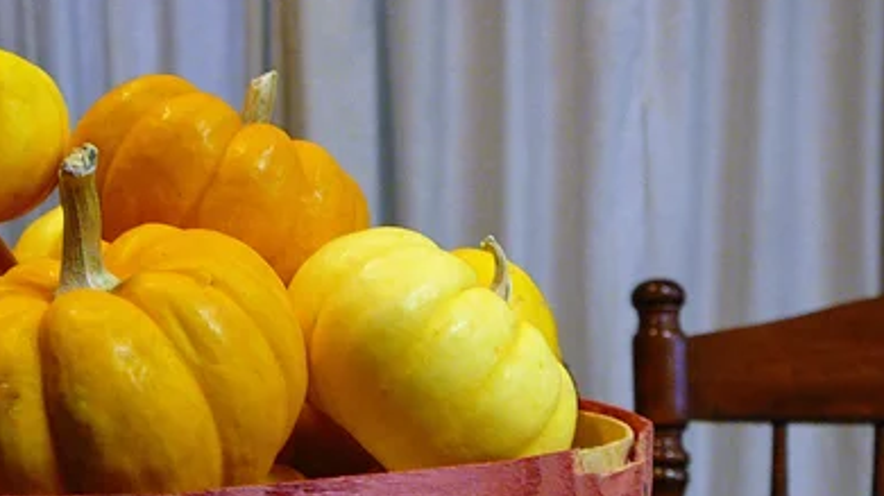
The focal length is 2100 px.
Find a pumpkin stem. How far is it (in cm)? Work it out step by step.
Position in the image: (82, 225)
Edges: (80, 146), (85, 288)
Apparent size = sqrt((85 - 80)^2 + (288 - 146)^2) = 142 px
True size ≈ 3.4 cm
Distance = focal length * true size / apparent size = 2100 * 3.4 / 142 = 50.3 cm
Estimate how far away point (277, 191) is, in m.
0.582
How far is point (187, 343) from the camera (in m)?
0.494
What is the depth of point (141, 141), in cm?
58.9
